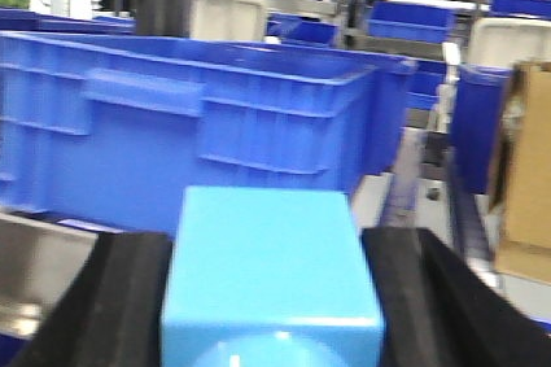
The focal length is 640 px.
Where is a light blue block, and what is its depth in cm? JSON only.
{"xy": [274, 324], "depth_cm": 8.5}
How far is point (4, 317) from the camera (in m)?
0.545
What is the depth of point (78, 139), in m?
0.578
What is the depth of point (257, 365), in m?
0.081
